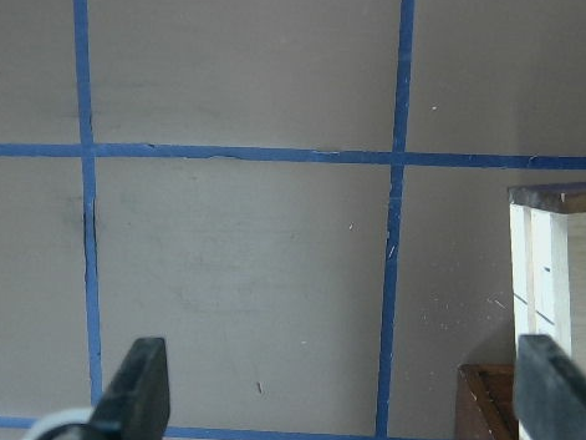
So is the spot at column 312, row 228 further from the camera than 20 centimetres, would you say? Answer in JSON.

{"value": true}

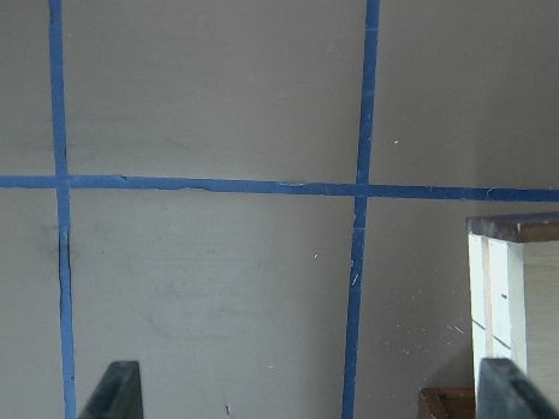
So is the spot at column 291, row 39 further from the camera than 72 centimetres, would you say? Answer in JSON.

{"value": false}

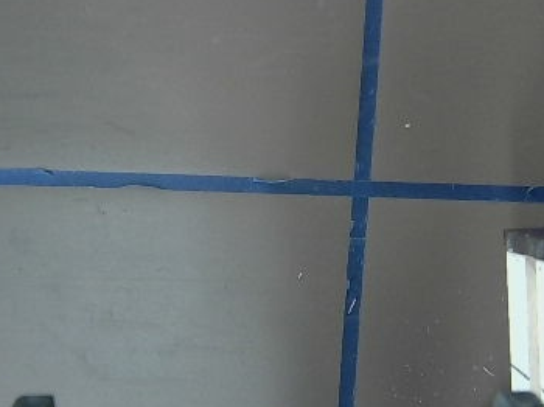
So is the spot at column 0, row 342 further from the camera than 90 centimetres, would you say? Answer in JSON.

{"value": false}

